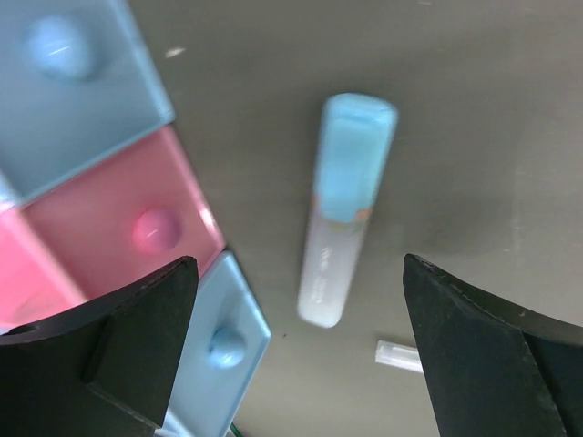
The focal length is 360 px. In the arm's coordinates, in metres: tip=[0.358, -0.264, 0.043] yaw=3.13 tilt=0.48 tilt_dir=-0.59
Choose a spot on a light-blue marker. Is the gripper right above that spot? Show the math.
Light-blue marker: pixel (359, 123)
Going straight down, the gripper lands at: (308, 250)
Error right in the picture ≈ 0.017 m
Error up in the picture ≈ 0.058 m
Picture right, in the arm's axes = (cos(yaw), sin(yaw)) = (cos(3.13), sin(3.13)) = (-1.000, 0.012)
Picture up, in the arm's axes = (-sin(yaw), cos(yaw)) = (-0.012, -1.000)
Move = error right × picture right + error up × picture up = 0.017 × (-1.000, 0.012) + 0.058 × (-0.012, -1.000) = (-0.018, -0.058) m
New position = tip + move = (0.358, -0.264) + (-0.018, -0.058) = (0.340, -0.322) m
Distance to move = √((-0.018)² + (-0.058)²) = 0.061 m
Lined up (within 0.02 m)? 0.061 ≥ 0.02, so no
